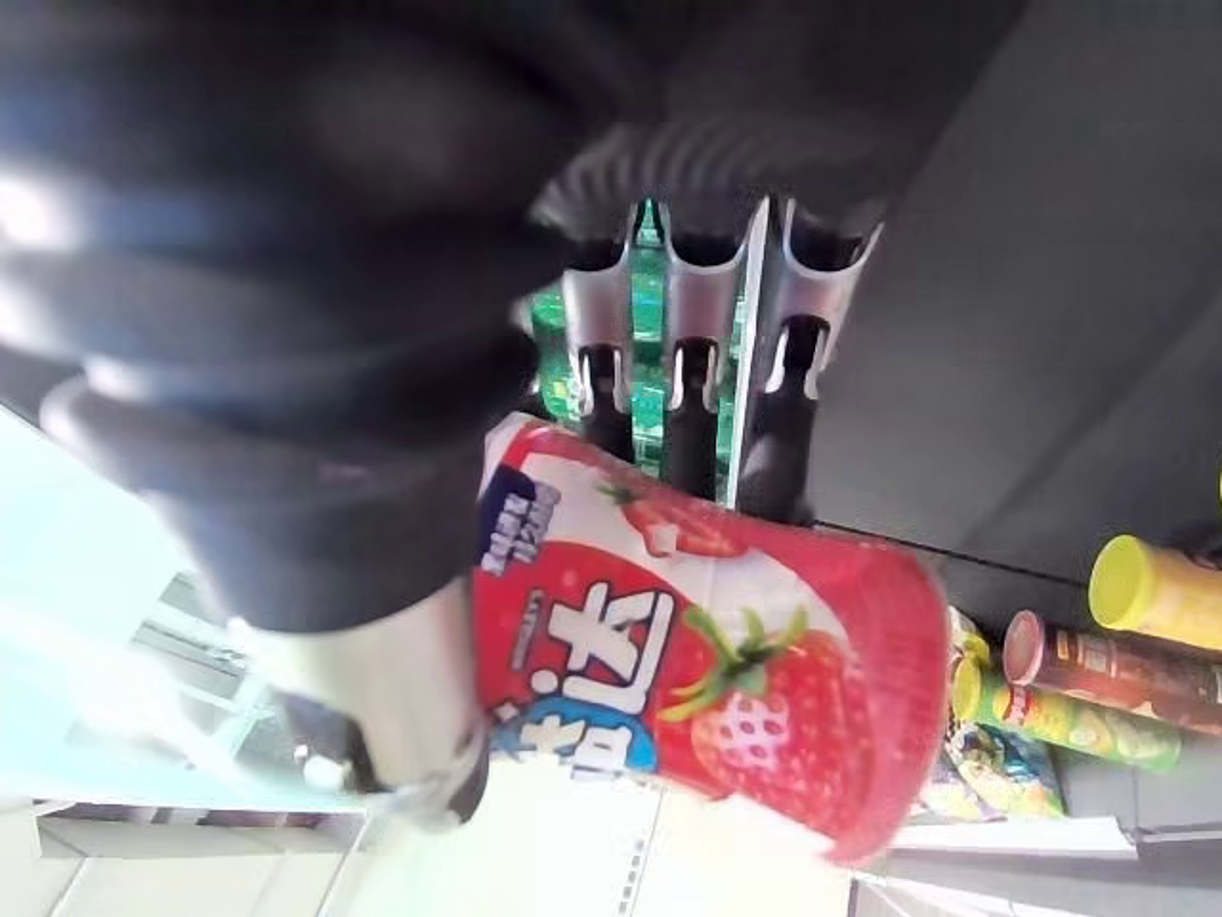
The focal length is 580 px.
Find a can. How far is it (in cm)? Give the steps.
Location: (724, 671)
Edges: (654, 774), (738, 516)
Size in the image = √((738 − 654)² + (774 − 516)²) = 271 px
Real size ≈ 4.6 cm
Depth = focal length × real size ÷ size in the image = 580 × 4.6 ÷ 271 = 9.8 cm
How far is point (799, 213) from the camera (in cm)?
9.4
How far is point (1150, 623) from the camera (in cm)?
39.1
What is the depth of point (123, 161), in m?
0.040
